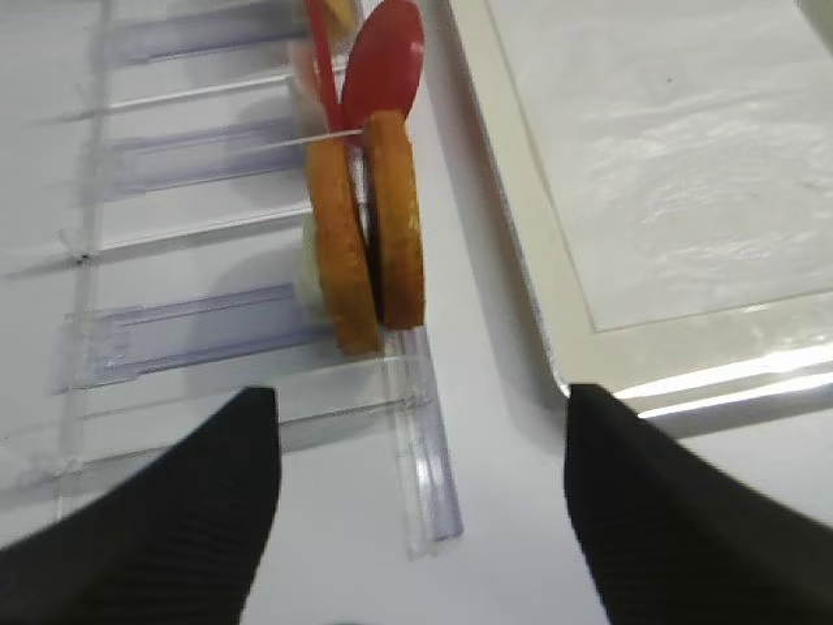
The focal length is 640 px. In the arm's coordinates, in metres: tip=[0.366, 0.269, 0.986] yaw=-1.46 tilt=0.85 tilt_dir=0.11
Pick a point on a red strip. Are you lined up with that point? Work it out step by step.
Red strip: pixel (331, 107)
Going straight down, the gripper lands at: (420, 536)
Offset right in the image: about -0.043 m
Offset up in the image: about 0.201 m
Image right, in the arm's axes = (cos(yaw), sin(yaw)) = (cos(-1.46), sin(-1.46)) = (0.111, -0.994)
Image up, in the arm's axes = (-sin(yaw), cos(yaw)) = (0.994, 0.111)
Move = offset right * image right + offset up * image up = -0.043 * (0.111, -0.994) + 0.201 * (0.994, 0.111) = (0.195, 0.065) m
Target = tip + move = (0.366, 0.269) + (0.195, 0.065) = (0.561, 0.334) m
Distance to move = sqrt(0.195^2 + 0.065^2) = 0.206 m
Lined up (within 0.02 m)? 0.206 >= 0.02, so no
